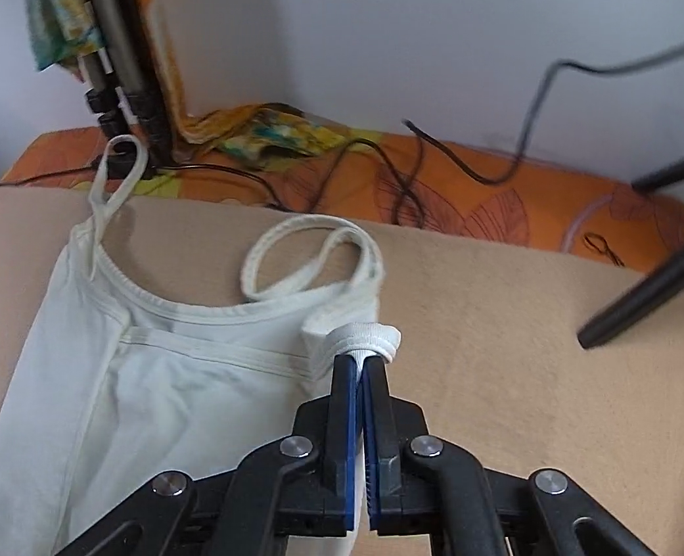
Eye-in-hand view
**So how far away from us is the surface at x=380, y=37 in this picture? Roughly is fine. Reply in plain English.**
The surface at x=380, y=37 appears at a camera distance of 219 mm.

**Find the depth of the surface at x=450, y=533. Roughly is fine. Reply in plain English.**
The surface at x=450, y=533 lies at roughly 53 mm from the camera.

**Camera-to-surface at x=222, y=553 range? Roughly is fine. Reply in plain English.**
The surface at x=222, y=553 appears at a camera distance of 49 mm.

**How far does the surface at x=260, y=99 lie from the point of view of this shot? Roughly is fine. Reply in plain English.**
From the lens, the surface at x=260, y=99 is about 288 mm away.

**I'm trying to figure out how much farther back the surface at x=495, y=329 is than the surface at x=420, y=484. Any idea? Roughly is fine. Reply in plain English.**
The surface at x=495, y=329 sits deeper in the scene than the surface at x=420, y=484, by 120 mm.

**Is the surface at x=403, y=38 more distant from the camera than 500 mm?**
No.

